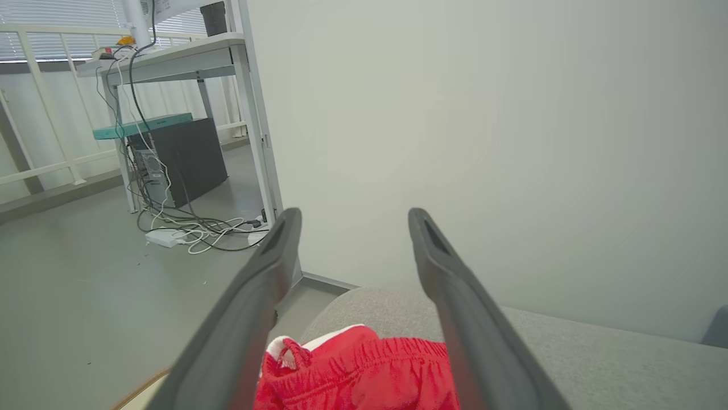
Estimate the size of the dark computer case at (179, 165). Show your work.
True span ~ 44.0 cm
Endpoints: (169, 125), (189, 200)
Span in the image = sqrt((189 - 169)**2 + (200 - 125)**2) = 78 px
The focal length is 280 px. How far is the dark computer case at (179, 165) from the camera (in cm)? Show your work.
Depth = focal length * true span / span in the image = 280 * 44.0 / 78 = 157.9 cm
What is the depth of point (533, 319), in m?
0.33
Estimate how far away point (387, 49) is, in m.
0.53
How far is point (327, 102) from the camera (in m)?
0.63
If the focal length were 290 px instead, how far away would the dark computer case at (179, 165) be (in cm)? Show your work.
Depth = focal length * true span / span in the image = 290 * 44.0 / 78 = 163.6 cm
